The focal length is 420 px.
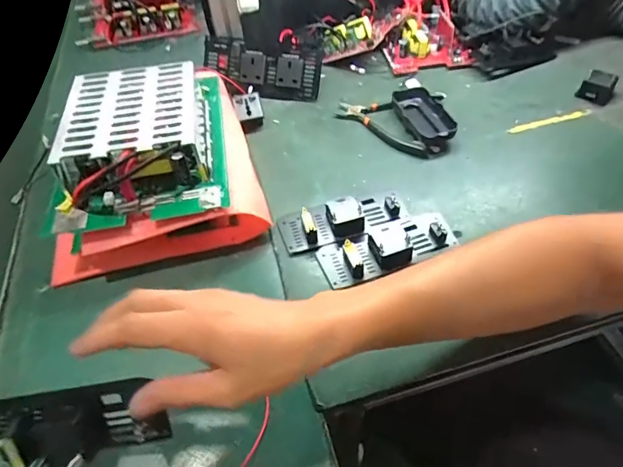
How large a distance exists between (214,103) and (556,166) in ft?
1.431

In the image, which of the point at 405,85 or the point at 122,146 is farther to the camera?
the point at 405,85

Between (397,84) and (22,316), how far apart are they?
1.855 ft

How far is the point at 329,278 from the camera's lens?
16.88 inches

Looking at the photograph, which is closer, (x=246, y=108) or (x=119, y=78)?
(x=119, y=78)

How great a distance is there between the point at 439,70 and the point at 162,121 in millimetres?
443

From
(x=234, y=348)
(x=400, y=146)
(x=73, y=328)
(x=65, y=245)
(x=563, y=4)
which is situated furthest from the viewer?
(x=563, y=4)

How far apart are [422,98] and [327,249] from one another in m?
0.289

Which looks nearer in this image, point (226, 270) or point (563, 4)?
point (226, 270)

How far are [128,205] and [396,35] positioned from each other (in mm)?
495

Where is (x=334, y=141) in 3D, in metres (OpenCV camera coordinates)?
(0.031, -0.125, 0.569)

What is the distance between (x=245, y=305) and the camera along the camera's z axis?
273 millimetres

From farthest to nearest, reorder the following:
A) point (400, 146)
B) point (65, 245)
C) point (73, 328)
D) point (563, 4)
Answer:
point (563, 4)
point (400, 146)
point (65, 245)
point (73, 328)

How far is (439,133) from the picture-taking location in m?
0.532

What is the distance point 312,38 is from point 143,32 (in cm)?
32.6

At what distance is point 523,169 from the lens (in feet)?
1.734

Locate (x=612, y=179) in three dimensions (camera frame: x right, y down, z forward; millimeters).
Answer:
(363, -65, 509)

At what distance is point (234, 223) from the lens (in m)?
0.480

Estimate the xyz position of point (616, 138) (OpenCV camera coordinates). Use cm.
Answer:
(39.1, -12.2, 54.0)

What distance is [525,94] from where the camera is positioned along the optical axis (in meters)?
0.614

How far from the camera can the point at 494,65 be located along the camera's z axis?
649mm

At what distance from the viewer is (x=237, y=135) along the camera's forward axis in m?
0.519

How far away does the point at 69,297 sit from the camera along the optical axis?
0.426 metres
